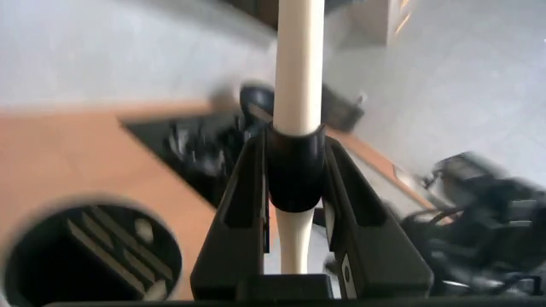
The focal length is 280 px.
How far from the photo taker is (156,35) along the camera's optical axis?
729 millimetres

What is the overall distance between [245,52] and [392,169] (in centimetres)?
131.9

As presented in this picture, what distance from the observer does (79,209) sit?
0.852ft

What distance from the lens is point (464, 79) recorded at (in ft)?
5.89

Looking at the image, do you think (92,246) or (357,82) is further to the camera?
(357,82)

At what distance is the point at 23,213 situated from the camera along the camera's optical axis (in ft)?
1.35

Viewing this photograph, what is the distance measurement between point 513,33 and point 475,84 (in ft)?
1.09

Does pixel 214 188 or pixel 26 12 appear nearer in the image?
pixel 26 12

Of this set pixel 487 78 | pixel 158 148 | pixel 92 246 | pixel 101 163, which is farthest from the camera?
pixel 487 78

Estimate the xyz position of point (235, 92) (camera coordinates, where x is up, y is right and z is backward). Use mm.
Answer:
(315, -182, -1361)

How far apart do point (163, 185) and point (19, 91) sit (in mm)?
334

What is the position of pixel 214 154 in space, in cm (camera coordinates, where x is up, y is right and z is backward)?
(0.6, -17.2, -82.8)

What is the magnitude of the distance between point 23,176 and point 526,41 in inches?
93.61

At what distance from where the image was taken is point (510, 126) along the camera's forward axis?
1747mm

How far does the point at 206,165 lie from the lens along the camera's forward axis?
78.2 cm

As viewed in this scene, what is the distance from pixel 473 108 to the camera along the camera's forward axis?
1802 millimetres

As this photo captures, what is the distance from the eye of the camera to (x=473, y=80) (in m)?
1.77

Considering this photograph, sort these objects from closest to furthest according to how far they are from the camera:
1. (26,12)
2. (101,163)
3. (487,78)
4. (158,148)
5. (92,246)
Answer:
(92,246) → (26,12) → (101,163) → (158,148) → (487,78)

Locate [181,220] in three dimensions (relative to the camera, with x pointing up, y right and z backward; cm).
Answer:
(-13.3, -19.0, -57.9)

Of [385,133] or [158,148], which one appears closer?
[158,148]

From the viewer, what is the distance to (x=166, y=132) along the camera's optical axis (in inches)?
31.69

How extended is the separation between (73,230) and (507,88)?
2.26m

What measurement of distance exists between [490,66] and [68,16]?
2.16 meters
